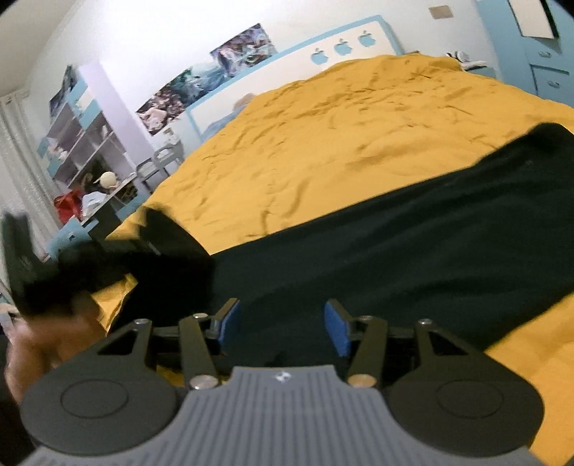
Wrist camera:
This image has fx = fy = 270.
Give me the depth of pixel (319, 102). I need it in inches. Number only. 40.3
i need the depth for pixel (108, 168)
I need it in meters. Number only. 2.066
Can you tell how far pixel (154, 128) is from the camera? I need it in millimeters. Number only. 1882
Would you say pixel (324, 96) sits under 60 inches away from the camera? yes
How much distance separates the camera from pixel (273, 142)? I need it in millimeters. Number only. 974
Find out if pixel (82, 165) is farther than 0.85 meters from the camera yes
